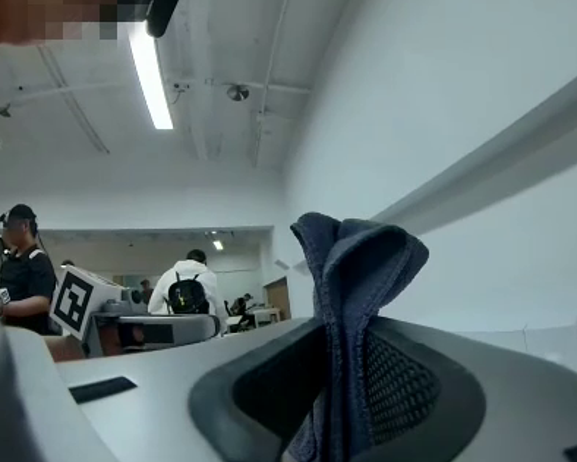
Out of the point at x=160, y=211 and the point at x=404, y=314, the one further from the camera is the point at x=160, y=211.
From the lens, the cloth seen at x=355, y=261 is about 0.10 meters away.
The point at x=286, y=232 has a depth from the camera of 3.25 meters.
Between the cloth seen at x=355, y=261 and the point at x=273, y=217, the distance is 3.37 meters.
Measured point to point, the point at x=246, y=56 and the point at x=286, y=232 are 2.27 meters apart.
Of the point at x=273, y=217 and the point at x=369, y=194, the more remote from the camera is the point at x=273, y=217.
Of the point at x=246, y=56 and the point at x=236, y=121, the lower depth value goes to the point at x=246, y=56.
